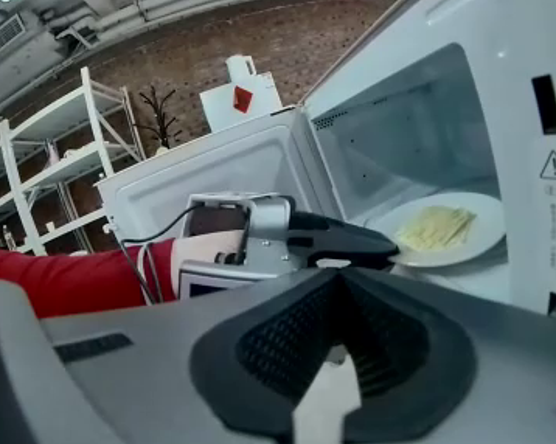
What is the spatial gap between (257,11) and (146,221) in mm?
2261

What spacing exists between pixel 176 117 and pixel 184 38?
0.721 m

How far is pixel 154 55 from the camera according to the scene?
1.663m

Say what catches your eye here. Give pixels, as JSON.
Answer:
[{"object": "plate", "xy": [455, 224]}]

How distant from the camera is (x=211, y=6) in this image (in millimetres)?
1450

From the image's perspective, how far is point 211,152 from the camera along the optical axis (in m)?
0.312

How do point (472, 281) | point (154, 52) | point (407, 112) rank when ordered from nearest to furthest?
point (472, 281) < point (407, 112) < point (154, 52)

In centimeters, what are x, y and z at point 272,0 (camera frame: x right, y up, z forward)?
(-17.9, 201.5, 157.2)

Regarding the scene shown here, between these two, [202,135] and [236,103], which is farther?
[202,135]

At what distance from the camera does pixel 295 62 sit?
177.9 cm

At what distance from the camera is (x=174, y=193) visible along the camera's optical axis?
32.8cm

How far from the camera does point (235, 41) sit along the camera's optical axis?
168.1 centimetres

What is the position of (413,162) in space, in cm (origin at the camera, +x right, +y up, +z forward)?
(21.9, 8.8, 32.7)

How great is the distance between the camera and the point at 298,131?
0.315 m

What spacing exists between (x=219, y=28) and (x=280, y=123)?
209.8 centimetres

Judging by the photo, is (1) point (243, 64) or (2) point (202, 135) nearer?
(1) point (243, 64)

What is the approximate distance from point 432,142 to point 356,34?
227.0cm

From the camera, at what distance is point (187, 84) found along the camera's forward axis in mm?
1771
